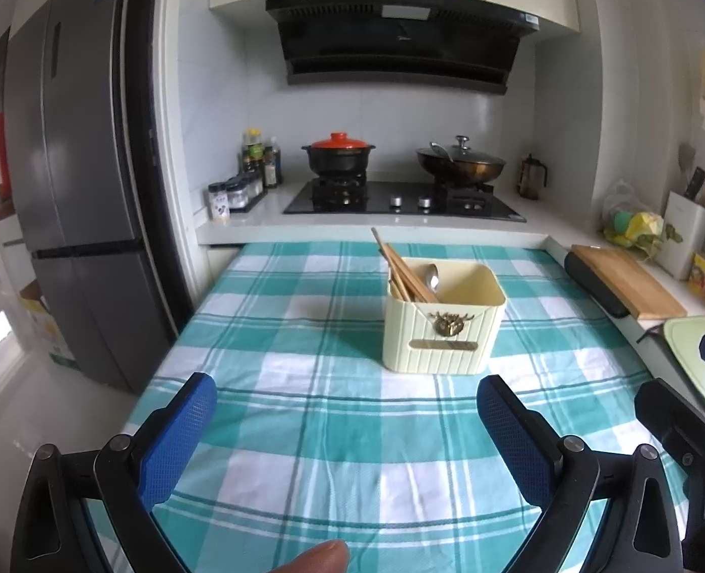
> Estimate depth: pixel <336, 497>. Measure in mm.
Roughly 277 mm from the viewpoint.
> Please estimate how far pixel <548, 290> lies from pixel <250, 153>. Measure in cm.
Roughly 109.9 cm.
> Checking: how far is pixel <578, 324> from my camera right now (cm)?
Its depth is about 50.9 cm.
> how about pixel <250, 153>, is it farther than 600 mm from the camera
yep
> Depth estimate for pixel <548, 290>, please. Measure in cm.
It's about 62.2 cm away.
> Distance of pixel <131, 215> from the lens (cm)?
72.8 cm from the camera.
